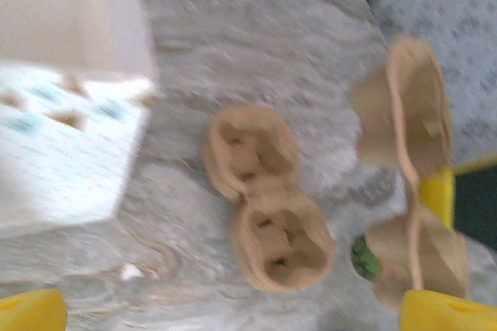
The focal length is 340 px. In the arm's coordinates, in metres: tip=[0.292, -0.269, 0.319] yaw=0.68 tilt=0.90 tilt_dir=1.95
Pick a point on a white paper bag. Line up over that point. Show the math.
White paper bag: at (47, 126)
Spot straight below the gripper: (131, 320)
Offset right in the picture ≈ -0.071 m
Offset up in the picture ≈ 0.087 m
Picture right, in the arm's axes = (cos(yaw), sin(yaw)) = (cos(0.68), sin(0.68)) = (0.778, 0.629)
Picture up, in the arm's axes = (-sin(yaw), cos(yaw)) = (-0.629, 0.778)
Move = offset right × picture right + offset up × picture up = -0.071 × (0.778, 0.629) + 0.087 × (-0.629, 0.778) = (-0.110, 0.023) m
Goal = tip + move = (0.292, -0.269) + (-0.110, 0.023) = (0.182, -0.246) m
Distance to move = √((-0.110)² + 0.023²) = 0.112 m
Lined up to begin with (within 0.02 m)? 0.112 ≥ 0.02, so no
